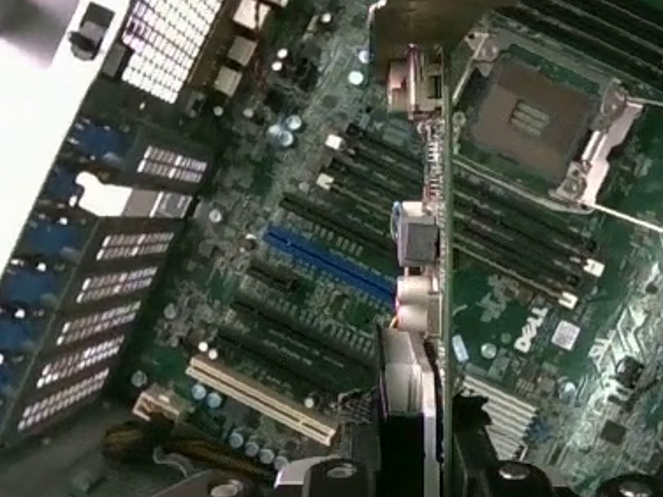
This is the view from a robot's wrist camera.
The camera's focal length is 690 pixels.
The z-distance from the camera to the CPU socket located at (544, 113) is 14.1 inches.
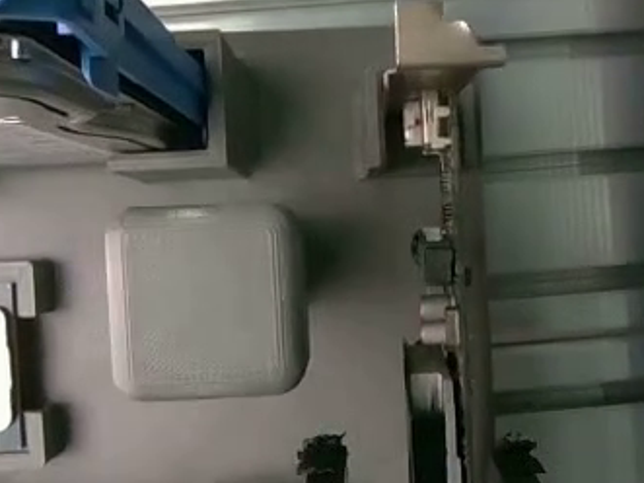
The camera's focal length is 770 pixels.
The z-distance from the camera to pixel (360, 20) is 10.0 inches.
